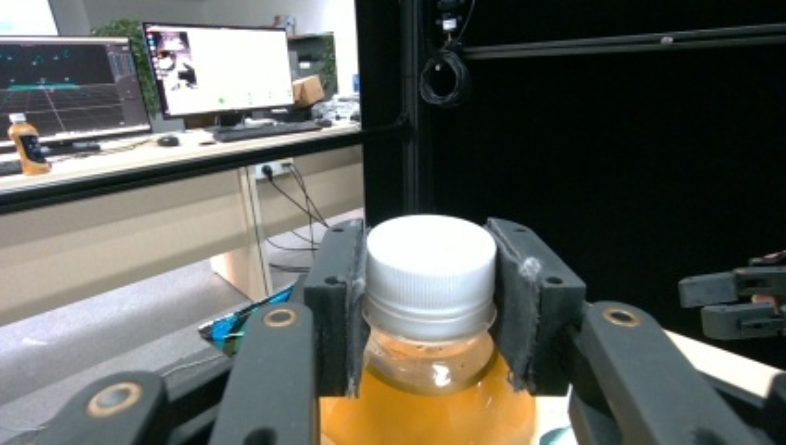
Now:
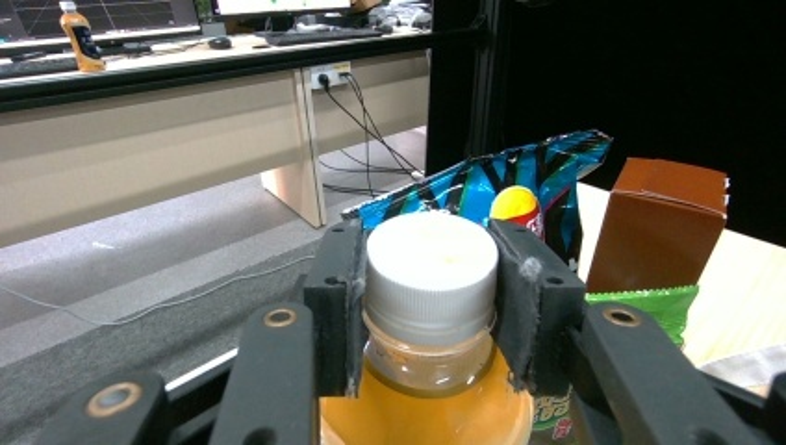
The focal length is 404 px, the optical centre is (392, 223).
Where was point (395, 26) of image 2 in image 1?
[335, 120]
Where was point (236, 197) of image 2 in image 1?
[184, 282]
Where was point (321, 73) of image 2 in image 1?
[265, 164]
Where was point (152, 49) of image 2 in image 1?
[102, 147]
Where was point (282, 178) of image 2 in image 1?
[231, 261]
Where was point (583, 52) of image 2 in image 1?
[490, 143]
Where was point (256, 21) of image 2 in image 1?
[205, 118]
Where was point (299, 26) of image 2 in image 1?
[246, 121]
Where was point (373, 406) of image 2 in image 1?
moved
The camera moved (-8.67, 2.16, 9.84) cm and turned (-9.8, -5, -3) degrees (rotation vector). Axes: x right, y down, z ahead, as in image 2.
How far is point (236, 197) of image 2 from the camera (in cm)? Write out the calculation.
Same point in image 1: (184, 282)
Lens distortion: small
Without the rotation = (184, 282) rotated by (9.8, 5, 3) degrees = (227, 202)
Parallax in x = 227 - 236 = -9 px, too small to triangulate
Estimated depth: about 209.1 cm
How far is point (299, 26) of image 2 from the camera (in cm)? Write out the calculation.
Same point in image 1: (246, 121)
Lens distortion: small
Without the rotation = (246, 121) rotated by (9.8, 5, 3) degrees = (285, 40)
Parallax in x = 285 - 299 = -14 px
Pixels from centre = 285 - 392 = -107 px
Depth = (focal length * move right - pixels from centre * move ahead) / parallax = (404 * (-8.67) - (-107) * 9.84) / (-14) = (-3502.68 - (-1052.88)) / (-14) = -2449.8 / (-14) = 175.0 cm
